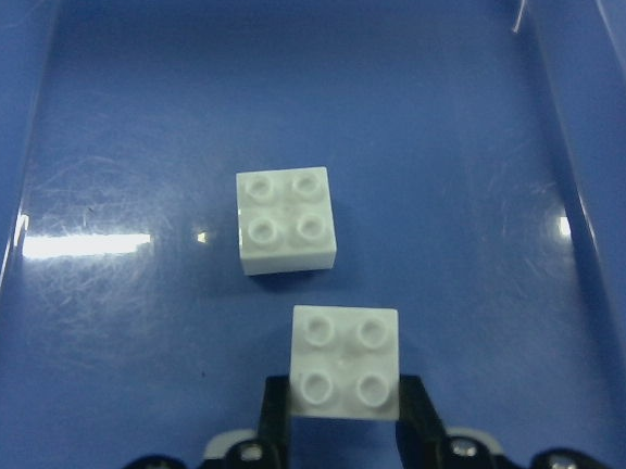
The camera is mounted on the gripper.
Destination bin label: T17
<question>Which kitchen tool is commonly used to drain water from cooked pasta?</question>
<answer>A colander</answer>
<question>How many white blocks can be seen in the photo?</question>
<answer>There are two white blocks.</answer>
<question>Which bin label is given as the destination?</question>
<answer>T17</answer>
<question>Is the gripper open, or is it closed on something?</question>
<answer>Closed on a block</answer>
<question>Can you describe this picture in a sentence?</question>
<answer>A gripper holds a white toy block with four studs, while a similar white block rests on a shiny, scuffed blue surface.</answer>
<question>The resting block @ (x=287, y=220) and the held block @ (x=346, y=362): distance, in millimetres? Leave out the unit.</question>
<answer>50</answer>
<question>How far does point (x=213, y=230) lie from the point of view of this shot, in millimetres? Leave out the unit.</question>
<answer>189</answer>
<question>please estimate depth for the held block @ (x=346, y=362)
Measure in millimetres. Leave out the unit.</question>
<answer>146</answer>
<question>Compute the depth of point (x=603, y=400) in camera coordinates. Measure in millimetres. Leave out the unit.</question>
<answer>171</answer>
